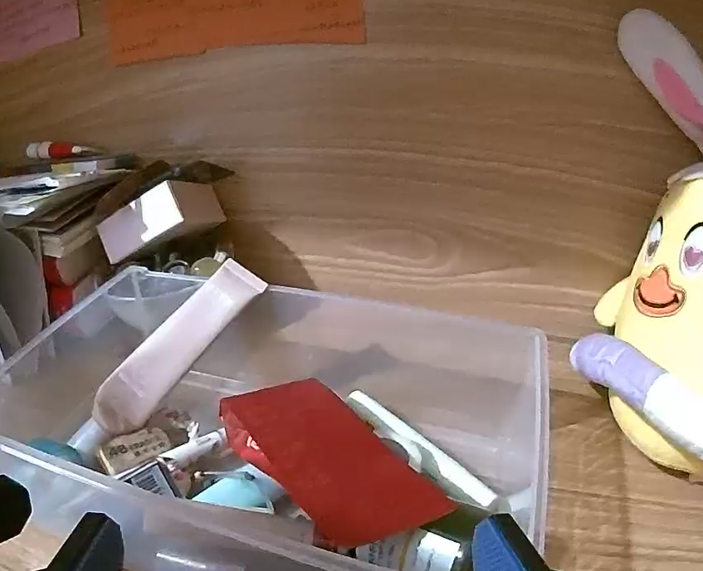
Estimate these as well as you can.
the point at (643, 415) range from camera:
21.4 cm.
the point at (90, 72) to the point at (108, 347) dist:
25.4 cm.
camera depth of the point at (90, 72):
37.7 cm.
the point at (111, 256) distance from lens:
35.2 cm.
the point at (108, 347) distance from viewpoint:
29.2 cm.
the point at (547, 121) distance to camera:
32.1 cm.
